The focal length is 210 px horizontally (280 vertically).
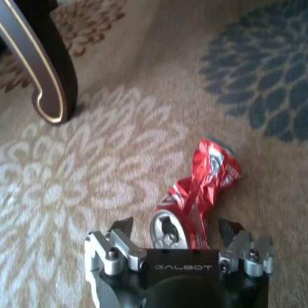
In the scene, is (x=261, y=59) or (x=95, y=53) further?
(x=95, y=53)

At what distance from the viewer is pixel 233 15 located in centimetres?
50.1

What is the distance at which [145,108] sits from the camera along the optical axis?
39.0 centimetres

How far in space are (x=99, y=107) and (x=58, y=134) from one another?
90 millimetres

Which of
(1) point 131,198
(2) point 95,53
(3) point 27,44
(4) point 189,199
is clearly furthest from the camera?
(2) point 95,53

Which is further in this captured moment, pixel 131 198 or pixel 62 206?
pixel 62 206

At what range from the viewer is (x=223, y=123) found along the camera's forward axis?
313mm

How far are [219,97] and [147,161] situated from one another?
147 millimetres

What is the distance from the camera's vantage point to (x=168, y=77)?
428 mm

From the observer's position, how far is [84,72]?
553mm

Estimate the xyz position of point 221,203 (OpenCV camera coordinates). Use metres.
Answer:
(0.080, 0.044, 0.243)

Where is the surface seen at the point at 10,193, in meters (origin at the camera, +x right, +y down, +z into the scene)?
(-0.243, 0.051, 0.366)

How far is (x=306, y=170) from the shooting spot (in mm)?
233

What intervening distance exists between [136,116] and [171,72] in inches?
4.42

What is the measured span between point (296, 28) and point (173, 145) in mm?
312

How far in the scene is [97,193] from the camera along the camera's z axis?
1.013 ft

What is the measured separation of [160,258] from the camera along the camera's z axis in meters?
0.139
